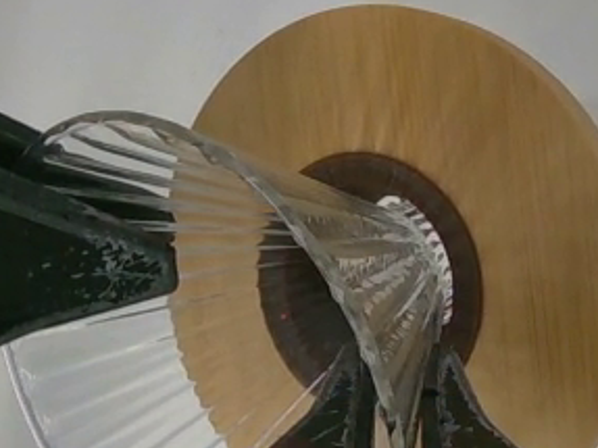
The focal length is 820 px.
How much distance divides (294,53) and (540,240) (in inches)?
2.69

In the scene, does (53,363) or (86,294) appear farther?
(53,363)

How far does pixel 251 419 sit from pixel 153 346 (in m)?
0.027

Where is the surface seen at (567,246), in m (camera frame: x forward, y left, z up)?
(0.148, -0.050, -0.004)

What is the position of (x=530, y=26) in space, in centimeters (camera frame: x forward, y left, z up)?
(29.0, -8.4, 7.2)

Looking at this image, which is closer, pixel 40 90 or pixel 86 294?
pixel 86 294

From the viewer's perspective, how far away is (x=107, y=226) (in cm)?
15.7

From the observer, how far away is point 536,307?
0.152 metres

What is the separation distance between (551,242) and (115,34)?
0.319 m

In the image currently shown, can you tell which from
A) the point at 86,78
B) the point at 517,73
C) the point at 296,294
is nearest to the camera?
the point at 517,73

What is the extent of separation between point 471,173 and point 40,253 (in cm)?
8.0

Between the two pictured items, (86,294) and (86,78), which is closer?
(86,294)

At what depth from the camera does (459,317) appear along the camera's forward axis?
161 mm

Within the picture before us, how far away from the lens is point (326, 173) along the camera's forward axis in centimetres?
17.9

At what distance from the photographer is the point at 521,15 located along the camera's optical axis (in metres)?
0.292

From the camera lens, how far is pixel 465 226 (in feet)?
0.522

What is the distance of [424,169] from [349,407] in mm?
68

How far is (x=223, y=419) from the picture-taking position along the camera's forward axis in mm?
189

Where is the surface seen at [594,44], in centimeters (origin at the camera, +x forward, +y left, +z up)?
(27.6, -10.3, 6.3)

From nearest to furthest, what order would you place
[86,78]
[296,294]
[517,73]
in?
[517,73] < [296,294] < [86,78]

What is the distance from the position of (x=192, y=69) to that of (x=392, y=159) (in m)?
0.242

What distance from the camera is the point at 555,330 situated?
0.151 meters

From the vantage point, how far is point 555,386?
0.497 feet
